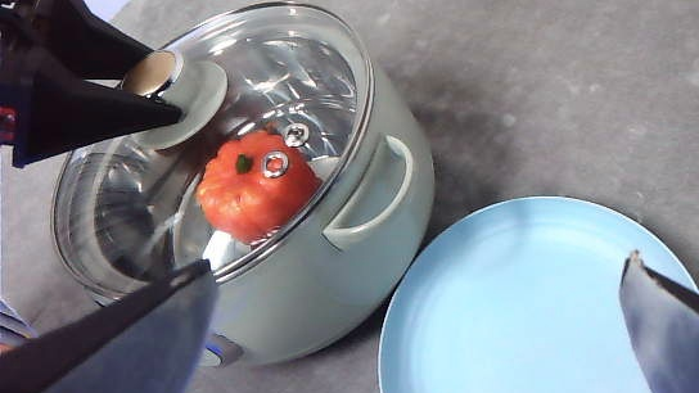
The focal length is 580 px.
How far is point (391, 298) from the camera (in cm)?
42.3
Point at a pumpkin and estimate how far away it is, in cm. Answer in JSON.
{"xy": [258, 181], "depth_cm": 39.4}
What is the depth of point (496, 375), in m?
0.366
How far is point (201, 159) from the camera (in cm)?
49.5
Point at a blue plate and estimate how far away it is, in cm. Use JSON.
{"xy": [506, 346], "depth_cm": 37.3}
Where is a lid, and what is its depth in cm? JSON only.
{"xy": [278, 67], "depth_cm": 46.3}
